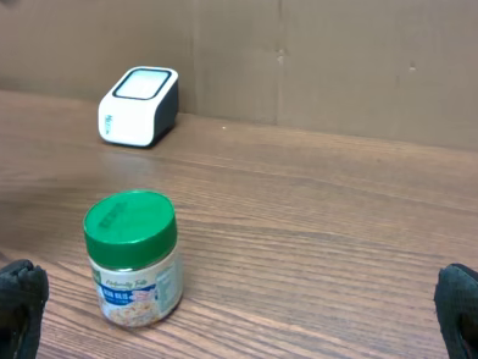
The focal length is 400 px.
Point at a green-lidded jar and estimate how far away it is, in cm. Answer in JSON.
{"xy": [132, 238], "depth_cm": 26.9}
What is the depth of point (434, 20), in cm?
52.5
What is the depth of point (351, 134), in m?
0.624
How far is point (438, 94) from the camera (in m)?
0.561
